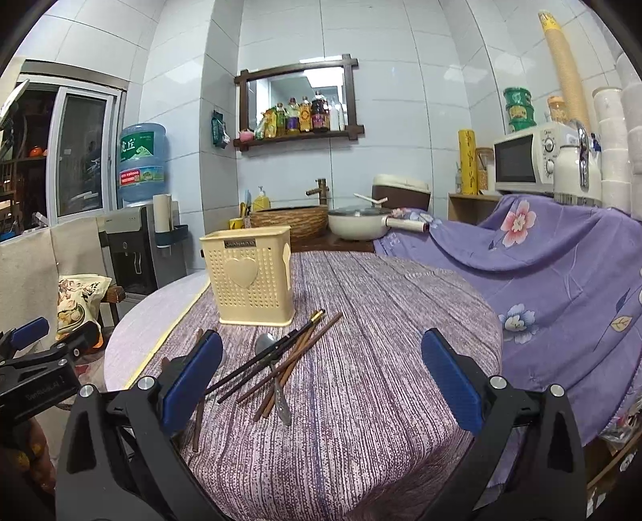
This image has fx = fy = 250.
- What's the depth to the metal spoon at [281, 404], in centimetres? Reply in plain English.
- The z-distance from the camera to the metal spoon at [281, 404] is 22.1 centimetres.
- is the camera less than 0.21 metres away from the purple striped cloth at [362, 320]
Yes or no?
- No.
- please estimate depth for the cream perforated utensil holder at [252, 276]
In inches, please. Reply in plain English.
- The z-distance from the camera to the cream perforated utensil holder at [252, 276] is 14.7 inches.
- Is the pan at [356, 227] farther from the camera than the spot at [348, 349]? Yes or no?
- Yes.
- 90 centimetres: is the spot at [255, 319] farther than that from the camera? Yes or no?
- No.
